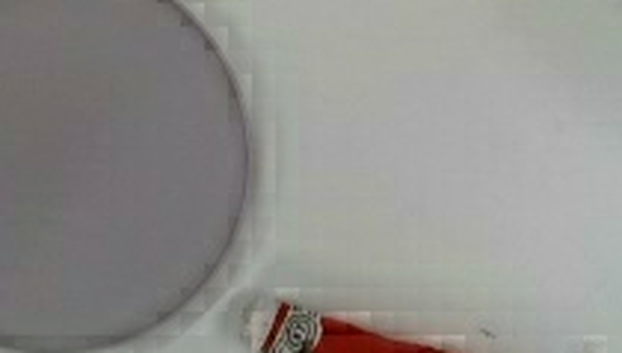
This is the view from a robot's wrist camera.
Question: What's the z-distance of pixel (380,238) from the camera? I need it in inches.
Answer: 22.4 inches

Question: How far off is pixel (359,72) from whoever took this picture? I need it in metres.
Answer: 0.578 metres

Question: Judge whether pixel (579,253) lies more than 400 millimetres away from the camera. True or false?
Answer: True

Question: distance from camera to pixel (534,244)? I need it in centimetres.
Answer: 57.4 centimetres

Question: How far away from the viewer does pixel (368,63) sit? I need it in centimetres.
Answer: 57.9 centimetres

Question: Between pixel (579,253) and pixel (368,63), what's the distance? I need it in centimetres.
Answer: 17.7 centimetres

